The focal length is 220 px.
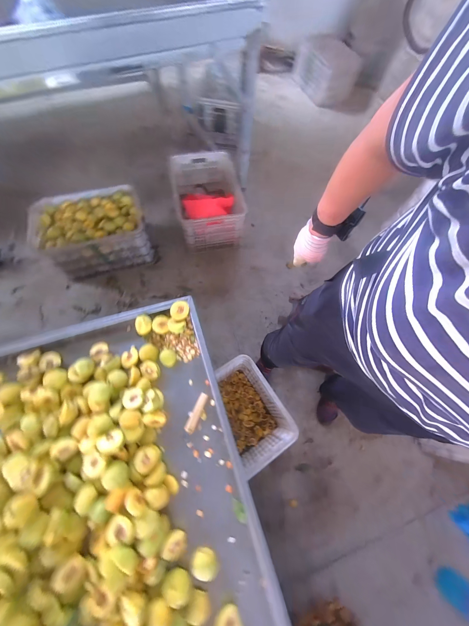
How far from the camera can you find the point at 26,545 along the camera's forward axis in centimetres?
52.4

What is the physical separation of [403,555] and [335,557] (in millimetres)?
306

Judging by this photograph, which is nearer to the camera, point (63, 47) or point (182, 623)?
point (182, 623)

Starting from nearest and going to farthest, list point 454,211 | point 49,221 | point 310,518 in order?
point 454,211, point 310,518, point 49,221

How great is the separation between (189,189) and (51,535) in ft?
5.44

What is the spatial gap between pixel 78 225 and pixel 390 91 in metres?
2.48

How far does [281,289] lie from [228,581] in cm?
115.5

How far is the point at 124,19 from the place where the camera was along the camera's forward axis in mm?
670

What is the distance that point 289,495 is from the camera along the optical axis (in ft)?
3.13

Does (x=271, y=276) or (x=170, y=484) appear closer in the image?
(x=170, y=484)

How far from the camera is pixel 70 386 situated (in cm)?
69.2

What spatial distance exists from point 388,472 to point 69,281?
1.95m

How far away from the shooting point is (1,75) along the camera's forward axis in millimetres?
722

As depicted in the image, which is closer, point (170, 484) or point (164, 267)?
point (170, 484)

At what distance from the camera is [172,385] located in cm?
75.3

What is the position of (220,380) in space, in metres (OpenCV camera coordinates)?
(-0.068, 0.334, 1.107)

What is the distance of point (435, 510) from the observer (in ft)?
3.15

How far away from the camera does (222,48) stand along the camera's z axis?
0.85 m

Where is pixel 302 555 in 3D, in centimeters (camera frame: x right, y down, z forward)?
(26.6, 94.9, 88.2)

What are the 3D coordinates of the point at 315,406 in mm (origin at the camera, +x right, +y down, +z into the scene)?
(391, 447, 1080)

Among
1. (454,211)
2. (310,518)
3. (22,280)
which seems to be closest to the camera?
(454,211)

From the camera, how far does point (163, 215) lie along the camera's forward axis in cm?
159.5

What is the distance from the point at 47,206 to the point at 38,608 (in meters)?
1.56
